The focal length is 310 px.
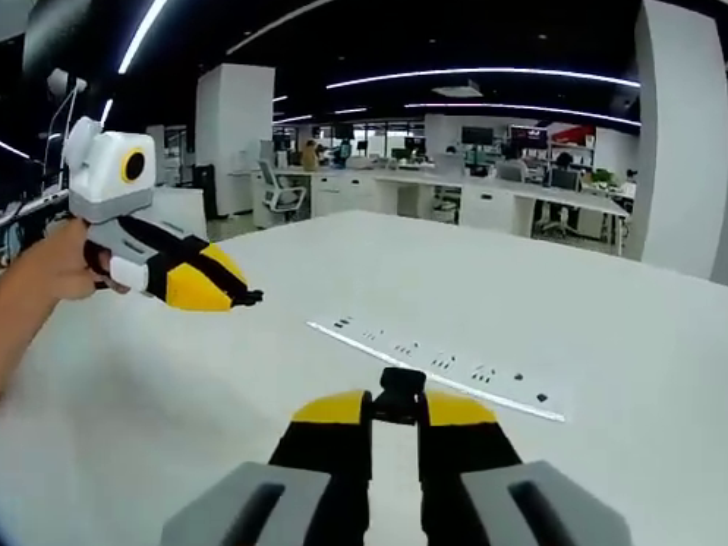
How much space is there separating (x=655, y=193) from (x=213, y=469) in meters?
2.50

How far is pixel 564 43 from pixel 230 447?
4333 millimetres

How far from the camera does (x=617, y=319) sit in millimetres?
325

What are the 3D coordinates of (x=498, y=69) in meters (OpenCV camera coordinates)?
(1.909, -3.000, 3.504)

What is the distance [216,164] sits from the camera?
4265 mm

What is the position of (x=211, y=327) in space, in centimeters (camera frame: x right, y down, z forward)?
(-19.1, 6.8, 34.9)

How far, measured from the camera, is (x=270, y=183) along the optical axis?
325.4 centimetres

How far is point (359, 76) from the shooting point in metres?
4.56

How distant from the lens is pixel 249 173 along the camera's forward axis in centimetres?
389.5

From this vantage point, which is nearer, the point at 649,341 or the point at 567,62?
the point at 649,341

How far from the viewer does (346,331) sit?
34.9 centimetres

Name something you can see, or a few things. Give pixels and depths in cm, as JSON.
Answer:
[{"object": "power strip", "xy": [441, 354], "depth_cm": 30.2}]

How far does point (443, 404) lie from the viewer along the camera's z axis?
0.10 metres

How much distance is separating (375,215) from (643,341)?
798 millimetres

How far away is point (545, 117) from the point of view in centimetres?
430.8

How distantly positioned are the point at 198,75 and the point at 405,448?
5975mm

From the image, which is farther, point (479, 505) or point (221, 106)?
point (221, 106)

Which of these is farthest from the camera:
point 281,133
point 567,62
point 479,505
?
point 281,133
